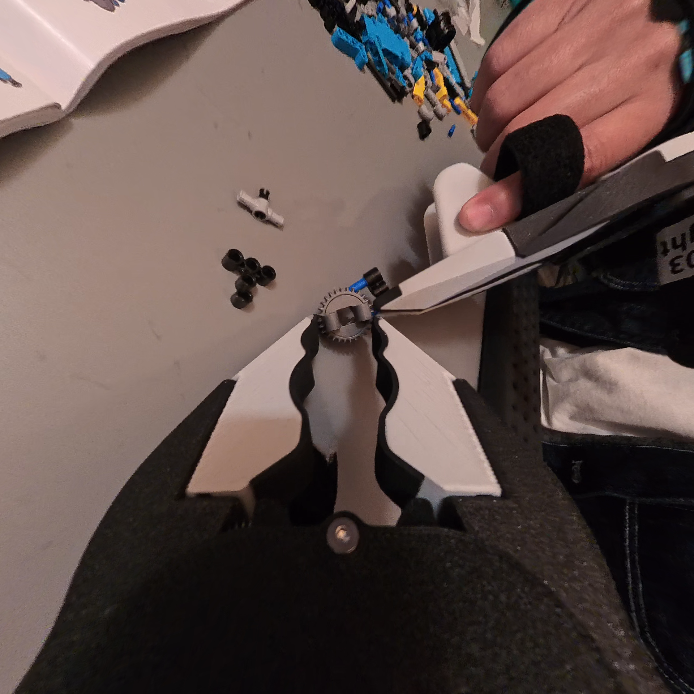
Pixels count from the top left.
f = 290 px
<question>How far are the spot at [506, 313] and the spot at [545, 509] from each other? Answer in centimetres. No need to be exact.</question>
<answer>28 cm</answer>
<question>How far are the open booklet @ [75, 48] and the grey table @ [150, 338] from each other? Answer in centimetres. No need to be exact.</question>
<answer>10 cm</answer>
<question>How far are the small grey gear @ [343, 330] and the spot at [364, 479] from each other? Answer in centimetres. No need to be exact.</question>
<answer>8 cm</answer>
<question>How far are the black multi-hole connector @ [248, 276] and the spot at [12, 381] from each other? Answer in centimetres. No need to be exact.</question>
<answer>8 cm</answer>
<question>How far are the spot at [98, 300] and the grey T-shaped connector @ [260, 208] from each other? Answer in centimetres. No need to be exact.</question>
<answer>8 cm</answer>
